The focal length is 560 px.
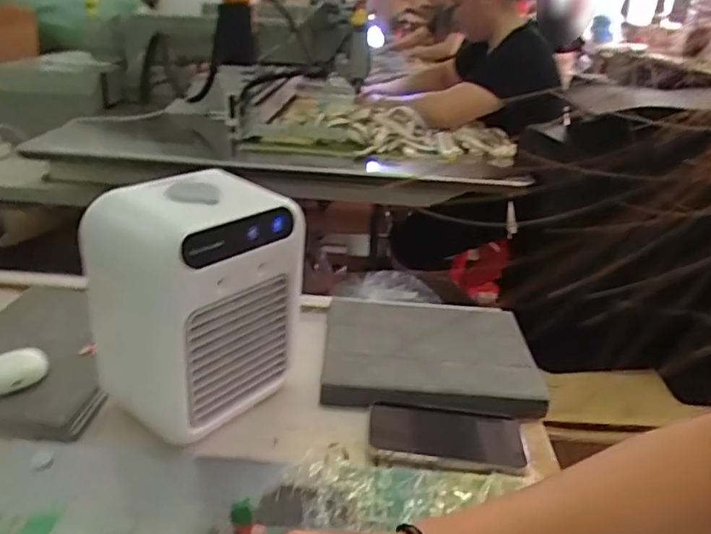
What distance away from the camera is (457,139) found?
146.1 centimetres

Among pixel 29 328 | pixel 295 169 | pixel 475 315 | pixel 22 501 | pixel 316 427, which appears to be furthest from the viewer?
pixel 295 169

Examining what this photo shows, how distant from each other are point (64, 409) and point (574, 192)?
1.42 meters

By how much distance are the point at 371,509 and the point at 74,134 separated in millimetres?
1101

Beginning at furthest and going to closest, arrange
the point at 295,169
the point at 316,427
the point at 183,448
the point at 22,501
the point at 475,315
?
the point at 295,169 → the point at 475,315 → the point at 316,427 → the point at 183,448 → the point at 22,501

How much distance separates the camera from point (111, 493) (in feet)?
1.45

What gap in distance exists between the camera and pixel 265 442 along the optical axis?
513 millimetres

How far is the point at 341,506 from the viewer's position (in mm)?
447

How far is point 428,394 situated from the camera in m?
0.56

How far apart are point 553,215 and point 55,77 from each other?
140.7cm

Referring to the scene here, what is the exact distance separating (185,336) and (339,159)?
89.9 cm

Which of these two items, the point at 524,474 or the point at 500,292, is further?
the point at 500,292

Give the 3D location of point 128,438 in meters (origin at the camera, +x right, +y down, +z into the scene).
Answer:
(-0.200, 0.151, 0.498)

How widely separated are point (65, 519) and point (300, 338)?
31.2 centimetres

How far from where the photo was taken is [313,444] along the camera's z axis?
0.52 meters

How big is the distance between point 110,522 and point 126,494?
0.03 m

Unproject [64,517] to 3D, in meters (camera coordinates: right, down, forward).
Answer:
(-0.213, 0.183, 0.413)

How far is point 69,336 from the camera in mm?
616

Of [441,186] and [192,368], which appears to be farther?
[441,186]

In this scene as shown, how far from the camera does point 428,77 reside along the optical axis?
2219mm

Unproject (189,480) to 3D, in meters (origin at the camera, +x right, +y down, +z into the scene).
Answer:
(-0.135, 0.173, 0.459)

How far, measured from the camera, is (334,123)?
141.1cm
